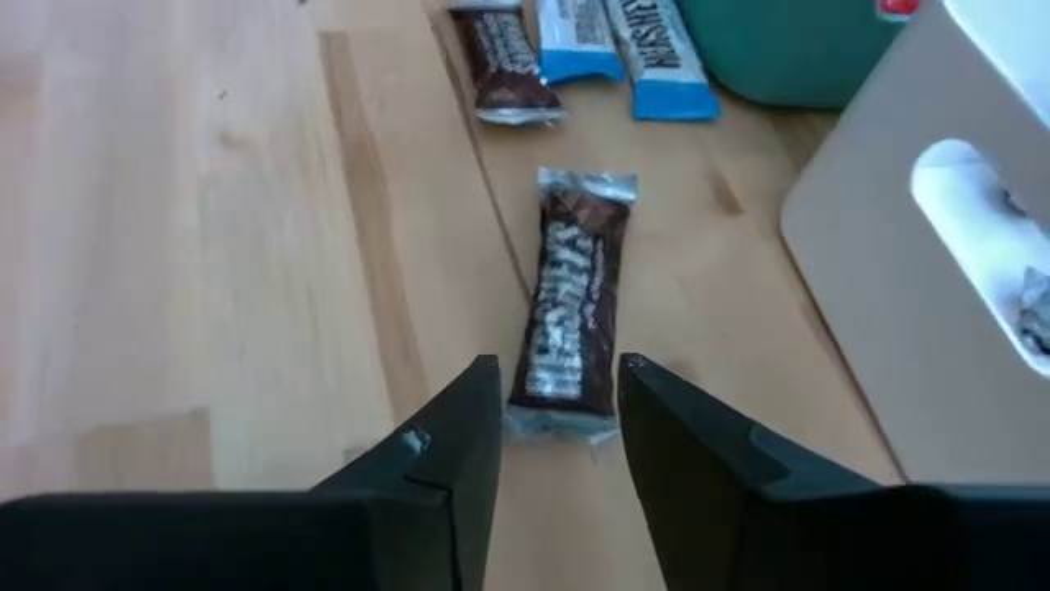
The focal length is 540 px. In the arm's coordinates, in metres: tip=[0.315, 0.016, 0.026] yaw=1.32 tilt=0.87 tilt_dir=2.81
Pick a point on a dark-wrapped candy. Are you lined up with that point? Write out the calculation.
Dark-wrapped candy: pixel (568, 312)
Where the gripper would land, going straight down: (555, 420)
Gap right in the image ≈ 0.004 m
Gap up in the image ≈ 0.029 m
Image right, in the arm's axes = (cos(yaw), sin(yaw)) = (cos(1.32), sin(1.32)) = (0.248, 0.969)
Image up, in the arm's axes = (-sin(yaw), cos(yaw)) = (-0.969, 0.248)
Move = gap right × image right + gap up × image up = 0.004 × (0.248, 0.969) + 0.029 × (-0.969, 0.248) = (-0.027, 0.011) m
New position = tip + move = (0.315, 0.016) + (-0.027, 0.011) = (0.288, 0.027) m
Distance to move = √((-0.027)² + 0.011²) = 0.029 m
Lined up (within 0.02 m)? 0.029 ≥ 0.02, so no
